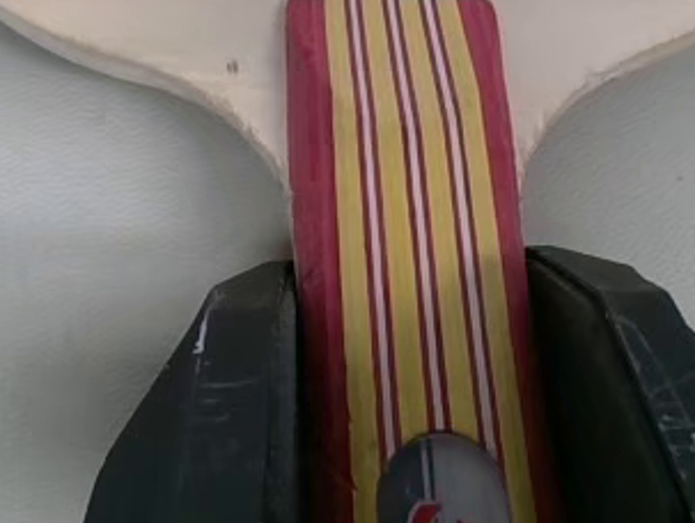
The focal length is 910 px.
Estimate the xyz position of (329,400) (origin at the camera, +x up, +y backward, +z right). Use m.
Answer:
(-0.014, -0.090, -0.002)

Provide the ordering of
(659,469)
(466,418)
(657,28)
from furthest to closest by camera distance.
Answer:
(657,28), (466,418), (659,469)

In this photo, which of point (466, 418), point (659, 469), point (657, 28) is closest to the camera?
point (659, 469)

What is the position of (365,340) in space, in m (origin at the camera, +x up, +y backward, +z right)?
(-0.008, -0.092, 0.002)

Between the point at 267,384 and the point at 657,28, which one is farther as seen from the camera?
the point at 657,28

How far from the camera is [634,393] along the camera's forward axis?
0.238ft

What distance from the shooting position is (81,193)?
109 mm

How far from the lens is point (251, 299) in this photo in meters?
0.089

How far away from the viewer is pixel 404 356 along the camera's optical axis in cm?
9.1

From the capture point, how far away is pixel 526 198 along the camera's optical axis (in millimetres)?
108

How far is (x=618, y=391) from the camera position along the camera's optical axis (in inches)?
2.92

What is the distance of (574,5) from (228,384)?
74 mm

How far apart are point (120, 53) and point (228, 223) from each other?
0.094 ft

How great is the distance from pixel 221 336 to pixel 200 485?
0.75 inches

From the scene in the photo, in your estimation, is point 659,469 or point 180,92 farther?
point 180,92

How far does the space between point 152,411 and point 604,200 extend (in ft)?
0.204

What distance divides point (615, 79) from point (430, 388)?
5.4 cm

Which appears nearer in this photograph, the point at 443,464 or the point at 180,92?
the point at 443,464

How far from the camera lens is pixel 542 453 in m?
0.089

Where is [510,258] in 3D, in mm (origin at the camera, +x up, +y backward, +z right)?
(0, -97, 17)

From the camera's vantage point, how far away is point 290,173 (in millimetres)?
104

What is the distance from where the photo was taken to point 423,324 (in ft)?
0.303
